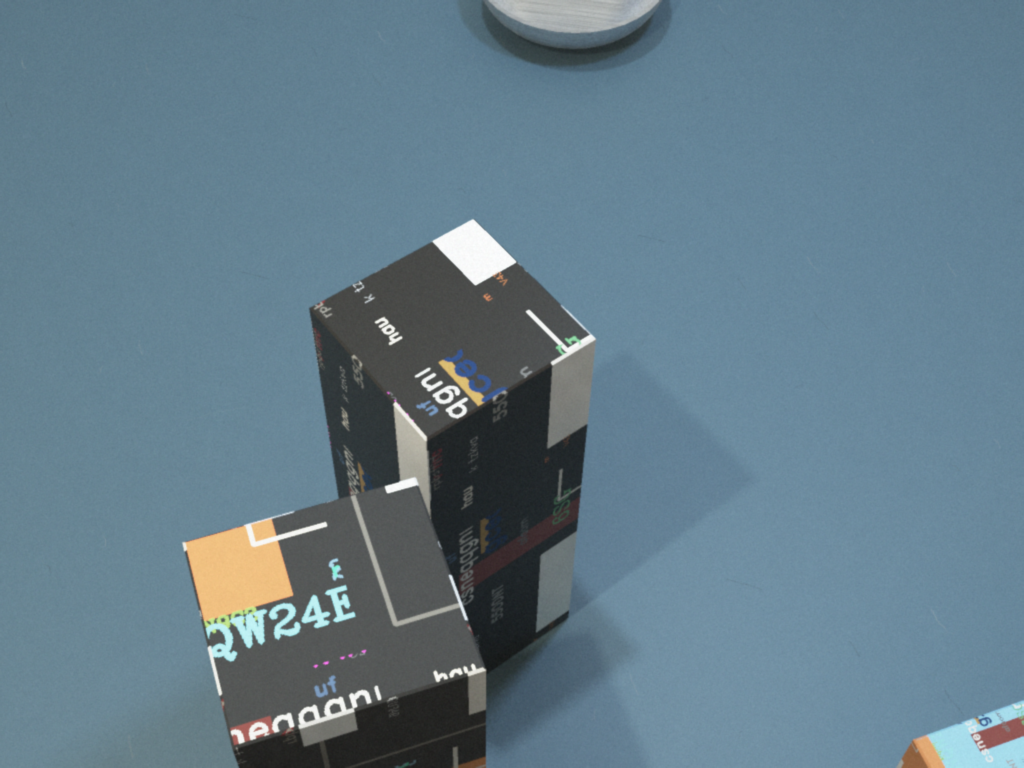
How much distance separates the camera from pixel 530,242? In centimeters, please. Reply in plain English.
It's about 76.3 centimetres away.

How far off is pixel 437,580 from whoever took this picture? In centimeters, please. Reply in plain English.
It's roughly 41.2 centimetres from the lens.

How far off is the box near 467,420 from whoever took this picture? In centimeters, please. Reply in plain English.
Looks like 45.1 centimetres.

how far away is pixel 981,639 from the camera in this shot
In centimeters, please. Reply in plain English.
Maybe 62.4 centimetres.

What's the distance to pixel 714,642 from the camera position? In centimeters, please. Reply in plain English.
That's 62.1 centimetres.

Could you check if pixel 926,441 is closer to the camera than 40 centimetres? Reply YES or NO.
NO

